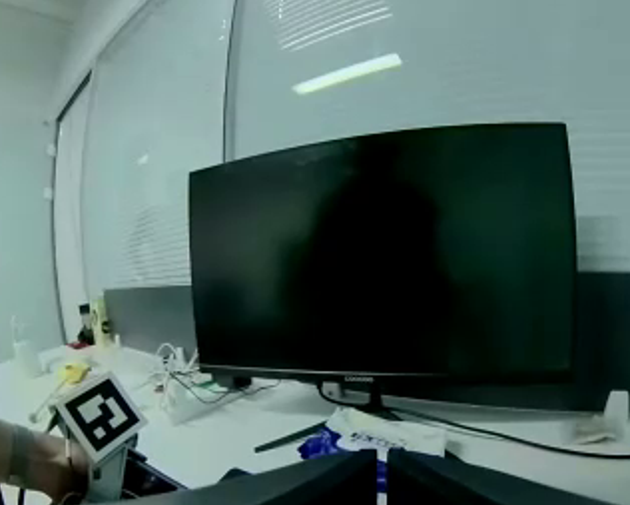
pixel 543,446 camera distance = 29.0 centimeters.
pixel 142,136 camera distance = 122.9 centimeters.
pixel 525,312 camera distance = 32.8 centimeters.
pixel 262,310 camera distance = 48.9 centimeters.
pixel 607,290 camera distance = 32.5 centimeters.
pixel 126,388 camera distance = 75.4 centimeters.
